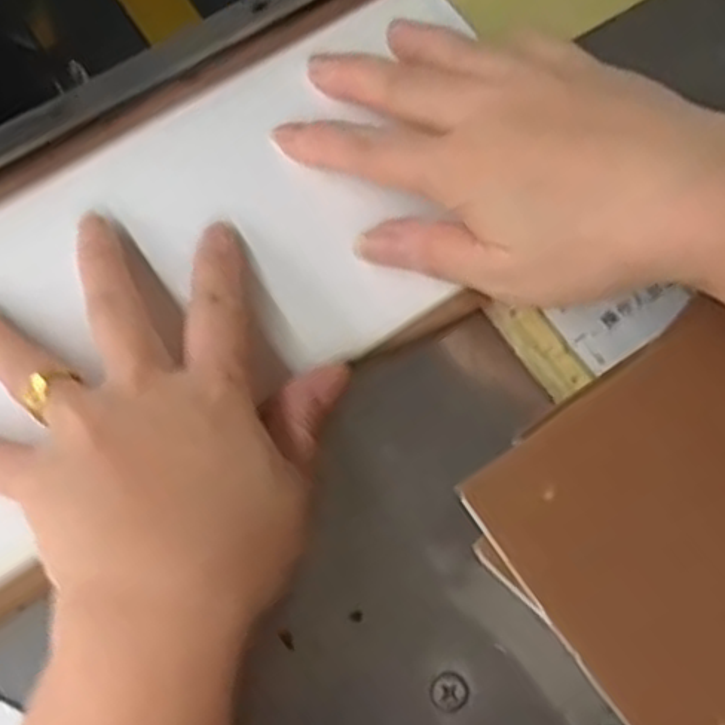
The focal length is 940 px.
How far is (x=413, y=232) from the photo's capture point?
34.3 cm

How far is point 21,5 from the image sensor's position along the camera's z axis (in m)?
1.25

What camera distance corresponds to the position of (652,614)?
0.29m

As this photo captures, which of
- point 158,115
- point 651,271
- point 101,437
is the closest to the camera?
point 101,437

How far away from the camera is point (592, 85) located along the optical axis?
31.9cm

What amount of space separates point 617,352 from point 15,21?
44.51 inches

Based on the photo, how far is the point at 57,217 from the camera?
35.6 centimetres

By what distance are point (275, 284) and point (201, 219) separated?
0.04 metres

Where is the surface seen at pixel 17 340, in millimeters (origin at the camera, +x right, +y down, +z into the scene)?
(-121, -7, 325)

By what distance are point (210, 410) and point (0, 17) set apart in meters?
1.13

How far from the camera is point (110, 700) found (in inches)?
8.85

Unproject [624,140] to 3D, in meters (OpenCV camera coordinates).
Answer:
(0.078, -0.065, 0.299)

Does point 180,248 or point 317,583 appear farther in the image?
point 180,248

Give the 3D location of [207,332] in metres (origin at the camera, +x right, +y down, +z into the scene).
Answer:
(-0.052, -0.009, 0.311)

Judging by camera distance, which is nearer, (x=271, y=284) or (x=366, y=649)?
(x=366, y=649)

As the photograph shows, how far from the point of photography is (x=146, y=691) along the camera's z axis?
0.23 meters

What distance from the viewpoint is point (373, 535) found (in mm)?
317

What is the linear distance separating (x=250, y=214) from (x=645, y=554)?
0.19 metres

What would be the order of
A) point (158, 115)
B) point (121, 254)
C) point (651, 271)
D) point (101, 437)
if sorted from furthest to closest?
point (158, 115) > point (121, 254) > point (651, 271) > point (101, 437)

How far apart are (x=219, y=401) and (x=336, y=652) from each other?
9.3 centimetres

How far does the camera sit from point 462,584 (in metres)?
0.32

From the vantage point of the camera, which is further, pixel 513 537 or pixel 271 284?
pixel 271 284
